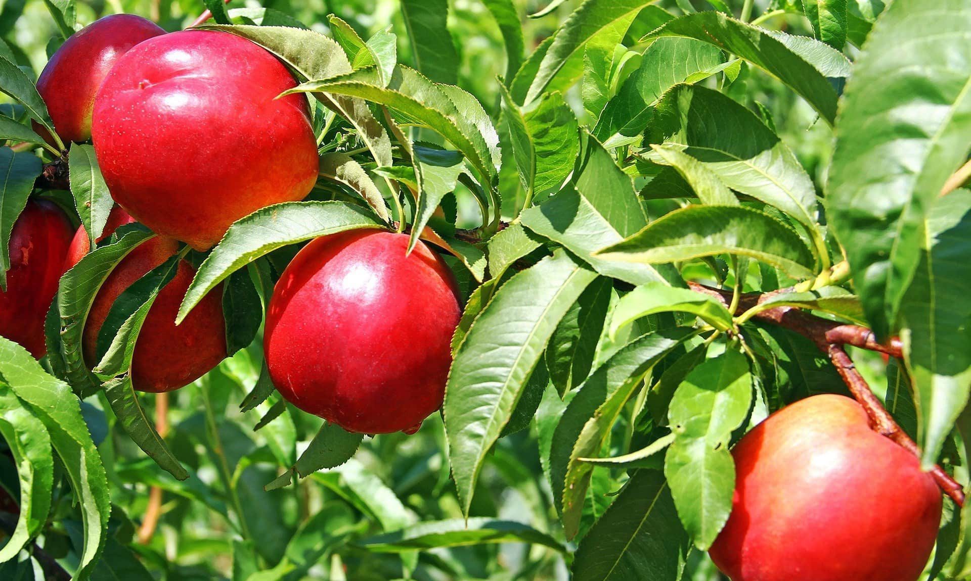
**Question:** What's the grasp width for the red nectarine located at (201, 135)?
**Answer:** 71 millimeters.

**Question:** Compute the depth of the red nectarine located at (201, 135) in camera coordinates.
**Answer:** 444 millimeters.

